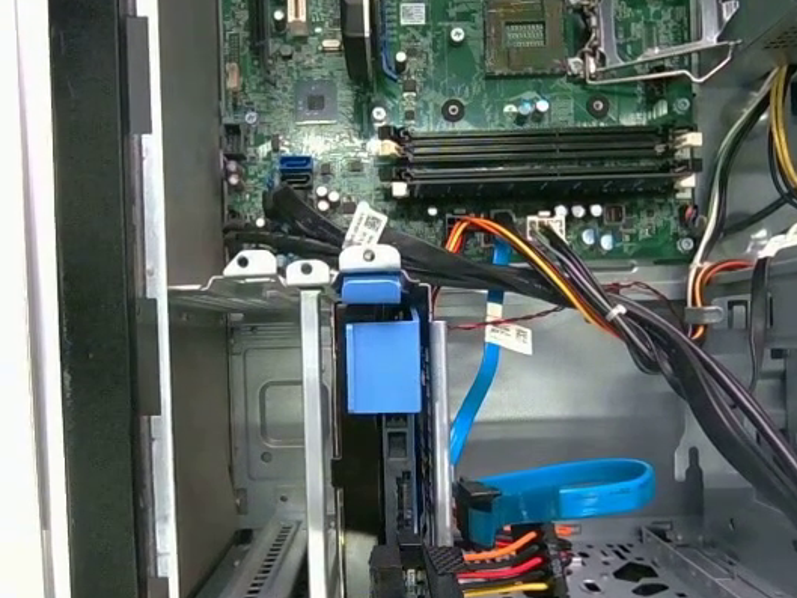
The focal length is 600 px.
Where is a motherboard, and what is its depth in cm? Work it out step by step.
Location: (424, 97)
Edge pixels: (223, 118), (692, 118)
Span in the image = 692 - 223 = 469 px
Actual span ≈ 24.4 cm
Distance = focal length * actual span / span in the image = 600 * 24.4 / 469 = 31.2 cm
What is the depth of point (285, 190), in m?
0.260
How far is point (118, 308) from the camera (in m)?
0.156
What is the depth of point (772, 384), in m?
0.312
